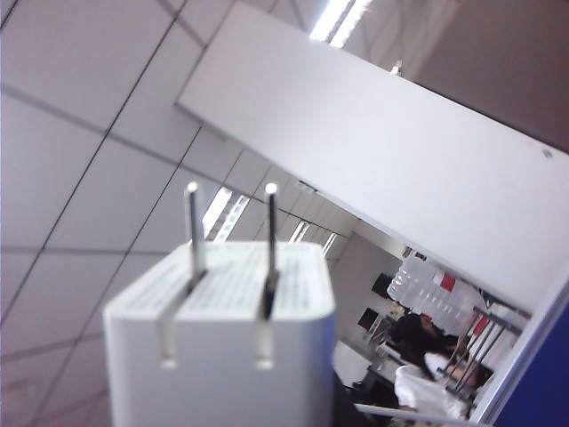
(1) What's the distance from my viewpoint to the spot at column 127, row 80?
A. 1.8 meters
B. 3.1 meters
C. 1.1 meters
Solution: A
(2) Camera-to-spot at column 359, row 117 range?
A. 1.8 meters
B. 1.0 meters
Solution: A
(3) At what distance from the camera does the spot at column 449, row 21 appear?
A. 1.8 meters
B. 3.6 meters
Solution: A
